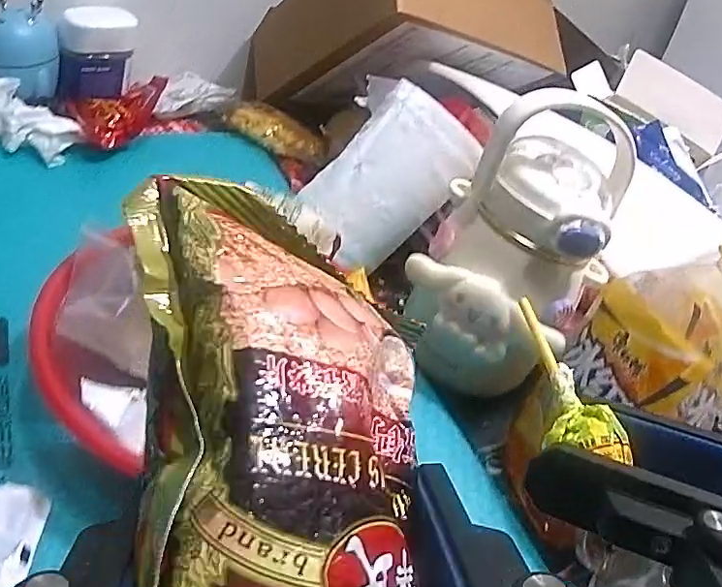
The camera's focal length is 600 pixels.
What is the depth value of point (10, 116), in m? Around 0.41 m.
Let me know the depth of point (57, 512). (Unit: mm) Around 230 mm.
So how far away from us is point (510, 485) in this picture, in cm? Around 33 cm.
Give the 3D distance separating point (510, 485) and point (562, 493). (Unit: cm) Around 21 cm.
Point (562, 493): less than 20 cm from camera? Yes.
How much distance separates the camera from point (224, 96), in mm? Around 549 mm.
